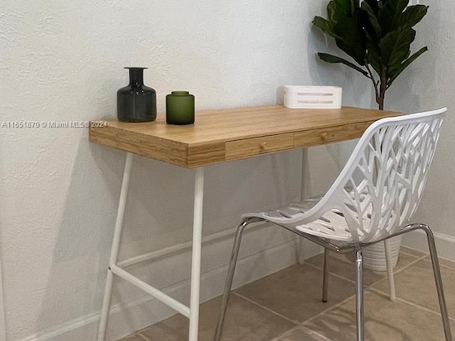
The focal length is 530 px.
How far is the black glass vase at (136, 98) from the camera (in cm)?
148.9
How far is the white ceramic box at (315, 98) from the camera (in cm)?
199.6
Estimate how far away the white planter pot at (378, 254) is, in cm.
224.8
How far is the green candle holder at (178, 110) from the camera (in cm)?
147.3
